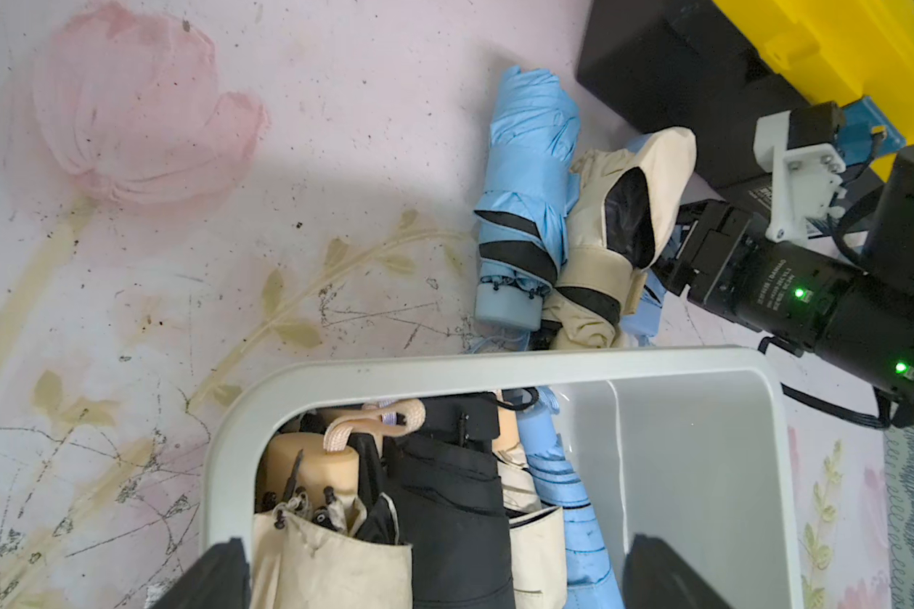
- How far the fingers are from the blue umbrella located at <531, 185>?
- 27.1 cm
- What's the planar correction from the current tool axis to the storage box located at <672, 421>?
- Right: 15.2 cm, then down: 12.3 cm
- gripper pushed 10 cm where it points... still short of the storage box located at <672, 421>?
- Yes
